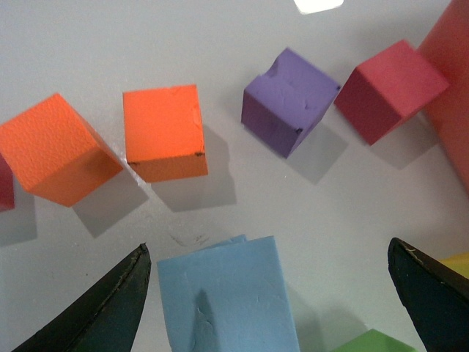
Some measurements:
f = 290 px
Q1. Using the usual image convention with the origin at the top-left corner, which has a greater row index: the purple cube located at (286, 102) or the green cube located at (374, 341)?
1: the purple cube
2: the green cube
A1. 2: the green cube

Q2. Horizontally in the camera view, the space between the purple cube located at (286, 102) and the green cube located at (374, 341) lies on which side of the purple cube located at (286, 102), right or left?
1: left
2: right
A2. 2: right

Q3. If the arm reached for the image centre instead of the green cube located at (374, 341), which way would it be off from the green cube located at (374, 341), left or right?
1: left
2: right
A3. 1: left

